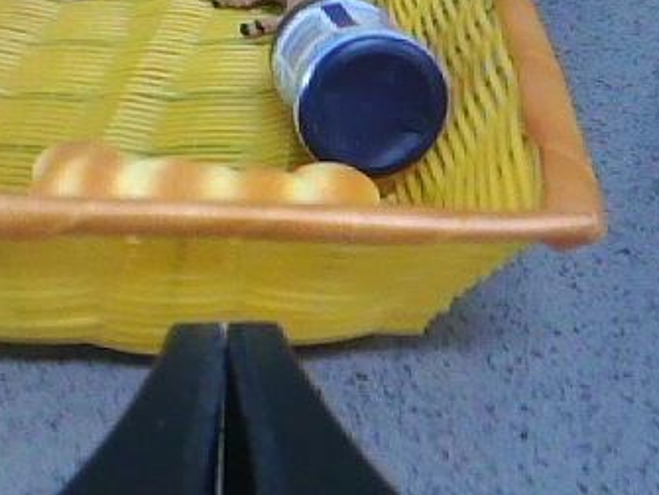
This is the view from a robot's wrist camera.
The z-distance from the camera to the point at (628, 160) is 373 mm.
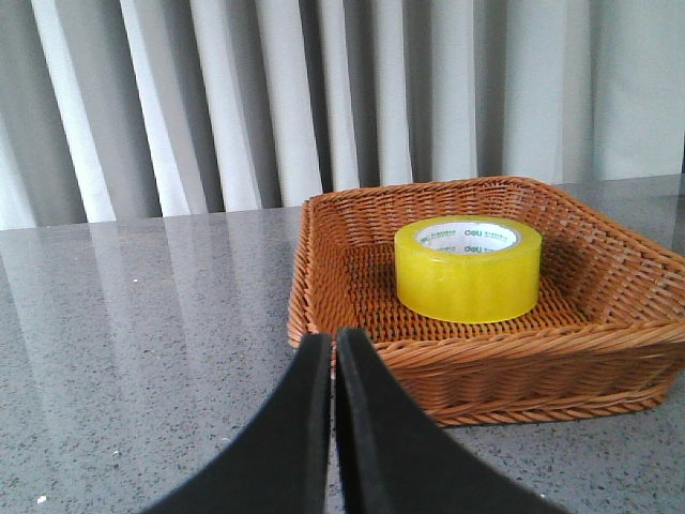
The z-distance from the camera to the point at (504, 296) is 379 mm.
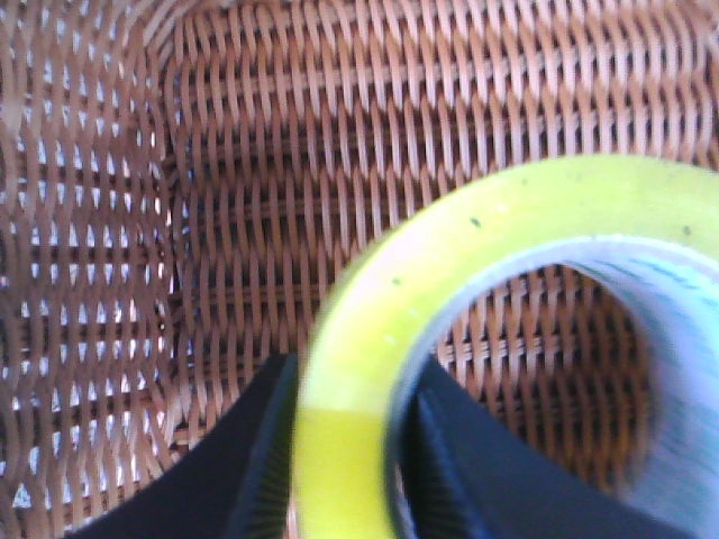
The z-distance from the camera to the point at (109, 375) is 155 mm.
